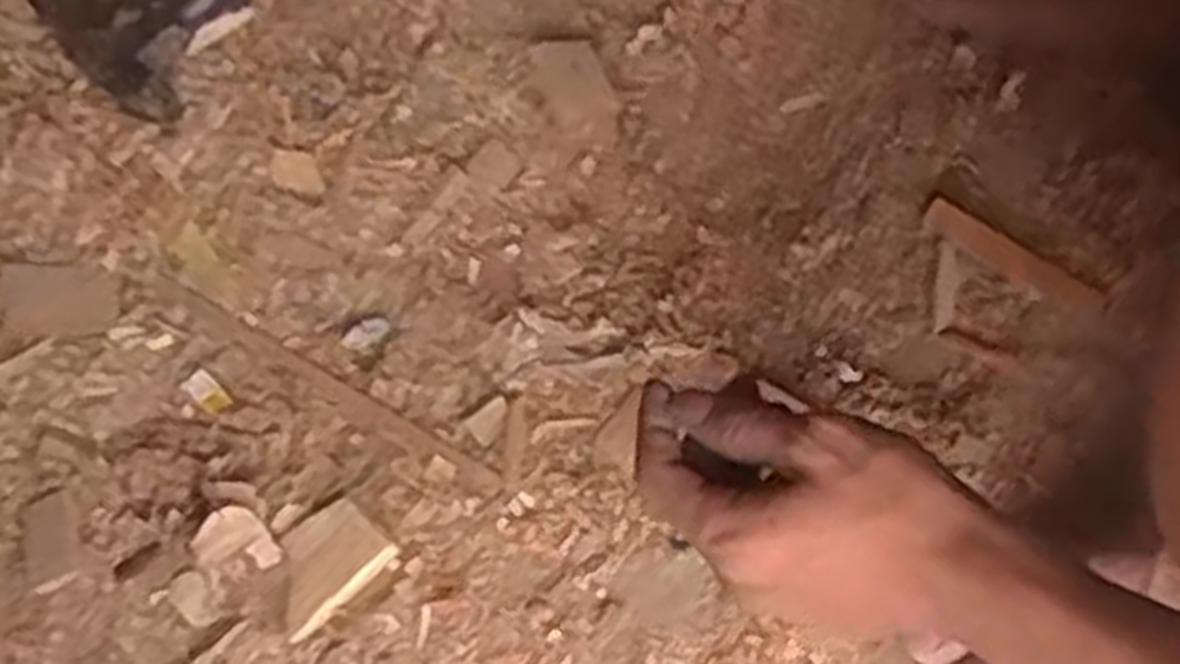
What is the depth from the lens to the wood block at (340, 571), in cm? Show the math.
Edge pixels: (284, 632), (395, 542)
True span parallel to the image plane: about 6.1 cm
Apparent span = sqrt((395 - 284)^2 + (632 - 542)^2) = 143 px
Focal length: about 1330 px
Distance = focal length * true span / apparent span = 1330 * 6.1 / 143 = 56.7 cm
